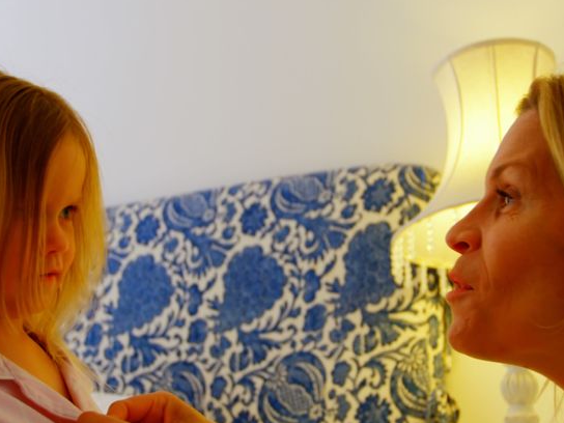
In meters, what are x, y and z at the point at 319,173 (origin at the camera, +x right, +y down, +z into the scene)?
(0.09, -0.09, 2.15)

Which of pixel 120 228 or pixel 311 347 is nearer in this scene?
pixel 311 347

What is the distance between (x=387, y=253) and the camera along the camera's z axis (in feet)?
6.51

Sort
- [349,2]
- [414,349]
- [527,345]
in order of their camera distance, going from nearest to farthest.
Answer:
[527,345] → [414,349] → [349,2]

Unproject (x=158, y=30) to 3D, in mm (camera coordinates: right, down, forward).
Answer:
(-355, -519, 2662)

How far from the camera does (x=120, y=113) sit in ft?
8.79

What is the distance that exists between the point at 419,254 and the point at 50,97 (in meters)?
0.94

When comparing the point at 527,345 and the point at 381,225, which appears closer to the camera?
the point at 527,345

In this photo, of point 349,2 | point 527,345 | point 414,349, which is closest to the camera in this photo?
point 527,345

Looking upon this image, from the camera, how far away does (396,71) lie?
2.18 meters

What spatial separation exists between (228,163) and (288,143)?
19cm

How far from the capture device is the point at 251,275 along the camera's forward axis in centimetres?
215

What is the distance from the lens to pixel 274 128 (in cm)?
236

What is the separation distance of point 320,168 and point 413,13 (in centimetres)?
43

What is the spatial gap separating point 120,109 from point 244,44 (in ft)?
1.47

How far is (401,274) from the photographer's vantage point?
1.86 meters

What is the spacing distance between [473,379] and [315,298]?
0.39 meters

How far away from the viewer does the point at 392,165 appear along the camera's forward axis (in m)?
2.03

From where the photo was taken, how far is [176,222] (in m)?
2.31

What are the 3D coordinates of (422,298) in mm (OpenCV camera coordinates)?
(297, 183, 1934)

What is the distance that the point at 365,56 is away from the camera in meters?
2.24

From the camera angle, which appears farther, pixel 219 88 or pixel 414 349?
pixel 219 88

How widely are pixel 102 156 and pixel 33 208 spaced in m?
1.77
